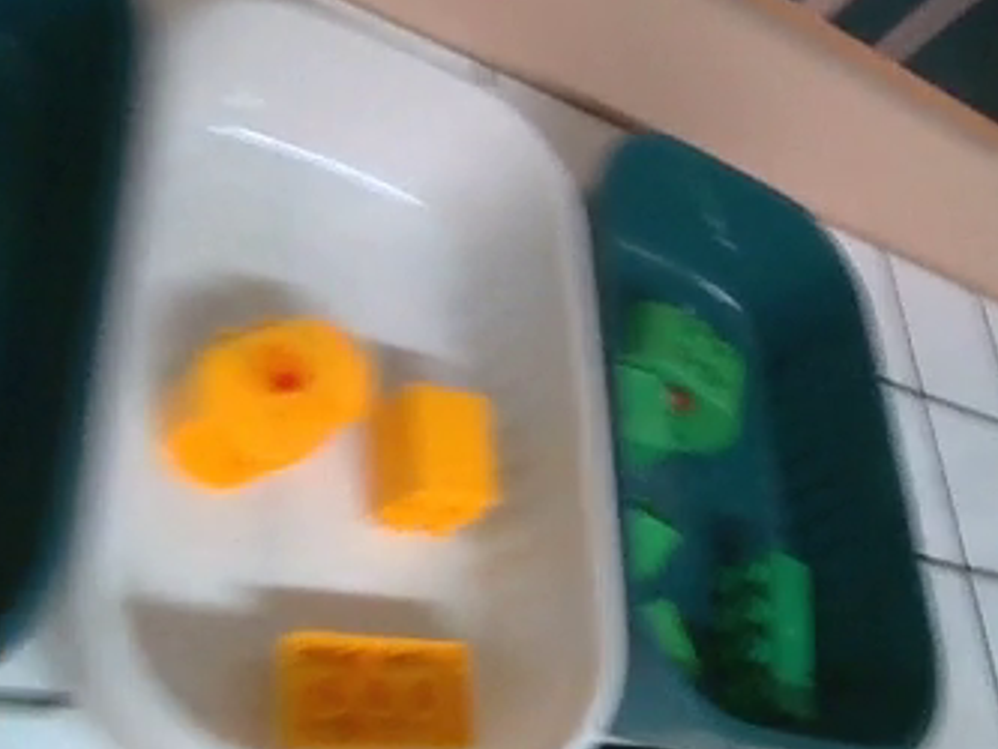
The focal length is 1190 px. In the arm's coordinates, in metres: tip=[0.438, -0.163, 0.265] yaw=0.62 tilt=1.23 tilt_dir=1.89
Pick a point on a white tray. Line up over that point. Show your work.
White tray: at (322, 175)
Going straight down, the gripper lands: below the image
Gap right in the image: about 0.095 m
Gap up in the image: about 0.267 m
Image right, in the arm's axes = (cos(yaw), sin(yaw)) = (cos(0.62), sin(0.62)) = (0.814, 0.581)
Image up, in the arm's axes = (-sin(yaw), cos(yaw)) = (-0.581, 0.814)
Move = gap right * image right + gap up * image up = 0.095 * (0.814, 0.581) + 0.267 * (-0.581, 0.814) = (-0.078, 0.273) m
Target = tip + move = (0.438, -0.163) + (-0.078, 0.273) = (0.360, 0.110) m
Distance to move = sqrt((-0.078)^2 + 0.273^2) = 0.284 m
Already lined up (within 0.02 m)? 0.284 >= 0.02, so no
